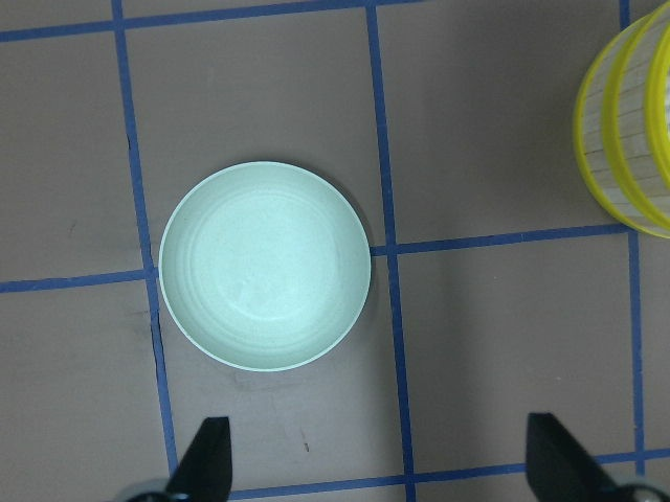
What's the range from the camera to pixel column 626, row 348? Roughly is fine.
49 centimeters.

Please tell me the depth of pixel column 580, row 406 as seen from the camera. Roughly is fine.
50 centimeters.

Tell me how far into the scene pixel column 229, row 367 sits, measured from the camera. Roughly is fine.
49 centimeters.

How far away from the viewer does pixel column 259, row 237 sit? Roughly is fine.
48 centimeters.

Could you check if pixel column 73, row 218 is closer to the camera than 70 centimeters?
Yes.

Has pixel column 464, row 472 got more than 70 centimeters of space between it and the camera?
No.

